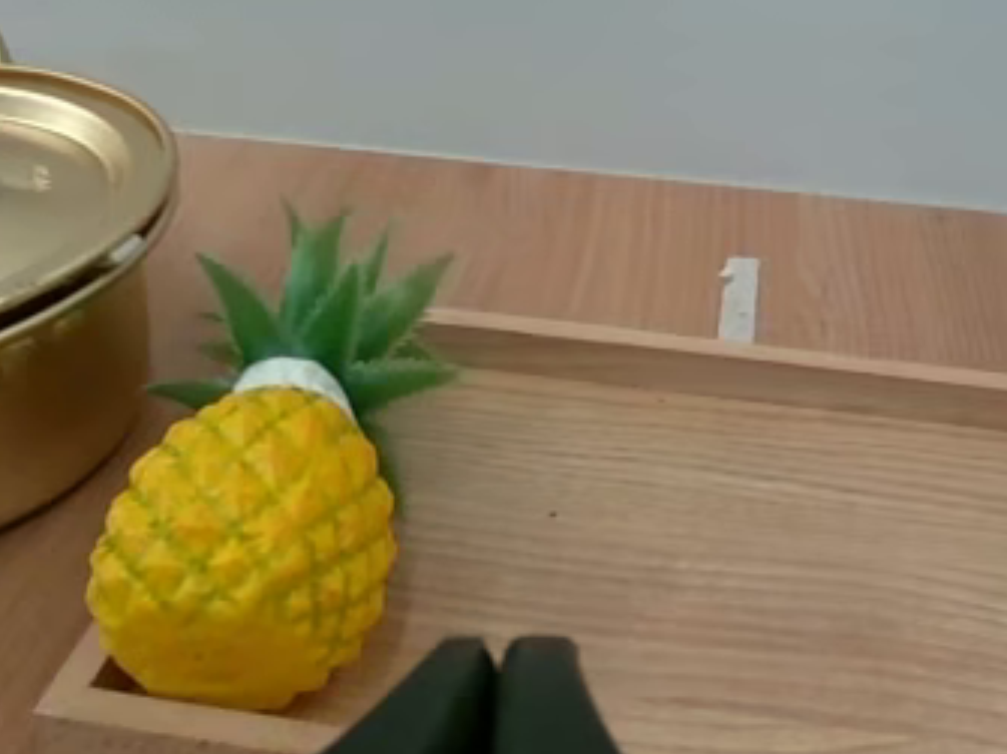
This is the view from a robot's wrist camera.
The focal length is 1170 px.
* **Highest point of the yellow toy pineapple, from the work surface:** 7 centimetres
